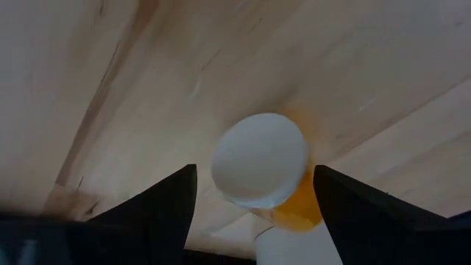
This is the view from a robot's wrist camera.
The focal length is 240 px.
I need to know whether the white cap at [260, 155] is less than 0.9 in from the hand's fingertips.
Answer:
Yes
